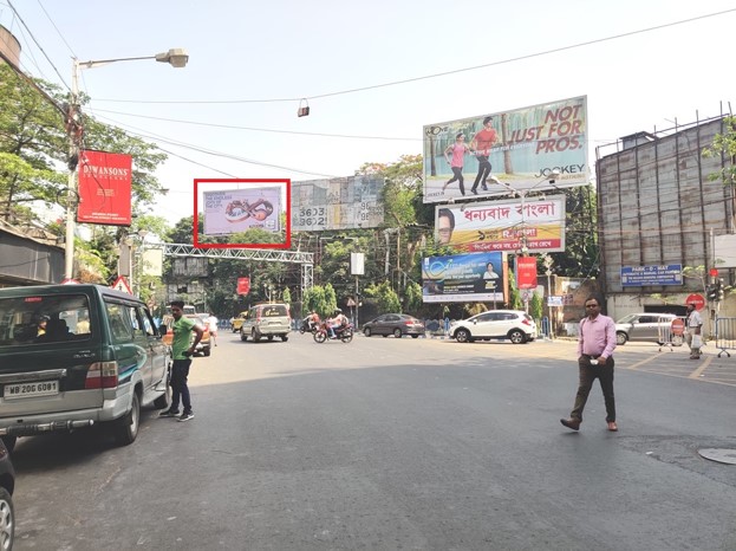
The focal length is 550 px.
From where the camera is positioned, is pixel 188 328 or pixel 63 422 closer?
pixel 63 422

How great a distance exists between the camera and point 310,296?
4791cm

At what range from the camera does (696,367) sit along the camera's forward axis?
14.9m

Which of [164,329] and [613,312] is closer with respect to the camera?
[164,329]

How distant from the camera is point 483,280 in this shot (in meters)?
36.5

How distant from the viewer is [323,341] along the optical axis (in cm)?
2658

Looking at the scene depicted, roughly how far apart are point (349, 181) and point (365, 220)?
4287 millimetres

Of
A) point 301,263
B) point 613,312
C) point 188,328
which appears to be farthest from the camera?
point 301,263

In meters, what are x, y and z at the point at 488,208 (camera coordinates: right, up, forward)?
(8.74, 4.84, 40.22)

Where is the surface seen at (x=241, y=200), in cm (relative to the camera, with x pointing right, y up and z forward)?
(-967, 574, 4244)

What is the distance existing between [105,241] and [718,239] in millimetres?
35905

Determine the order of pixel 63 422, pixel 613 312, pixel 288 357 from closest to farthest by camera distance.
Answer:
pixel 63 422 < pixel 288 357 < pixel 613 312

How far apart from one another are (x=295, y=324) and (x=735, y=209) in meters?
35.0

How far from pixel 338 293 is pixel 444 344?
29232 millimetres

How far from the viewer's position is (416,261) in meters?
48.3

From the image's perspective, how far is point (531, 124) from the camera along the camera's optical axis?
1532 inches

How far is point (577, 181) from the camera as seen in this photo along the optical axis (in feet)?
122

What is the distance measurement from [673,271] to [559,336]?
7.63 m

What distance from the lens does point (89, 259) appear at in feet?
70.5

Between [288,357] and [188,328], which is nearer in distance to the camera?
[188,328]

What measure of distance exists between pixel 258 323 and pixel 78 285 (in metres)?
22.4

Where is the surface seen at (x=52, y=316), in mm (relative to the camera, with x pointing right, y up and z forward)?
(-3359, -434, 5906)

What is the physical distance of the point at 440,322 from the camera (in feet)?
126
